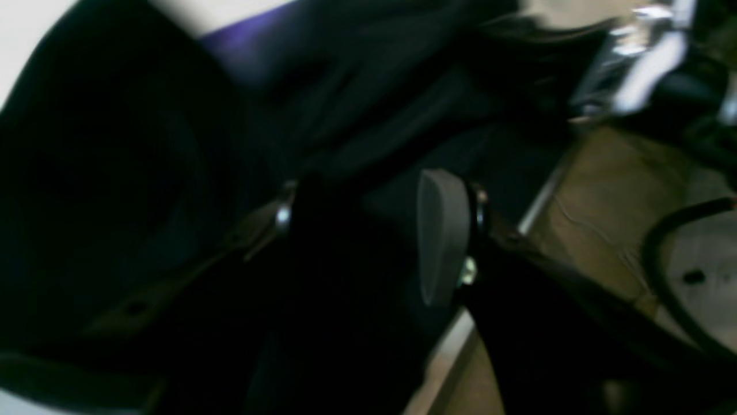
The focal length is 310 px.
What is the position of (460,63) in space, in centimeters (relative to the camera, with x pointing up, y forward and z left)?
(8.8, 18.7, -5.2)

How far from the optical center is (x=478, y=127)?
192 mm

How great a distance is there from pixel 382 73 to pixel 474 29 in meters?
0.066

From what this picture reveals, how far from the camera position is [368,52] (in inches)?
6.80

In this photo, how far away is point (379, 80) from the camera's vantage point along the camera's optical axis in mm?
167

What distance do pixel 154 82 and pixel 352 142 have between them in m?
0.093

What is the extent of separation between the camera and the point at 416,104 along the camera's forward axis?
0.576 feet

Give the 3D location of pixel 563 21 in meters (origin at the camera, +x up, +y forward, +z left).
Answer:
(0.149, 0.244, -0.149)

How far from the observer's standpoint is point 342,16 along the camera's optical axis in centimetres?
17.7

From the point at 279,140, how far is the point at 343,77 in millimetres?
49

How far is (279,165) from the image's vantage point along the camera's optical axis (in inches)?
6.01

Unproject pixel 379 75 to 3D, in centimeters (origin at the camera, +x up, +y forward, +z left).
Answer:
(7.3, 16.8, -0.3)

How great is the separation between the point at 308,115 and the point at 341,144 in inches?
0.89

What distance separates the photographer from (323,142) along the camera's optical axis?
15.8cm

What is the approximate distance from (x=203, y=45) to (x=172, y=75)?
23mm

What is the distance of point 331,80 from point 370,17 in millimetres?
52

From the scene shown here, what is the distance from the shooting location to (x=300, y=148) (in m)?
0.156

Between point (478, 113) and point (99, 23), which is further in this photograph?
point (478, 113)

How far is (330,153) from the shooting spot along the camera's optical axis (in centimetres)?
15.8

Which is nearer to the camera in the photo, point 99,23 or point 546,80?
point 99,23
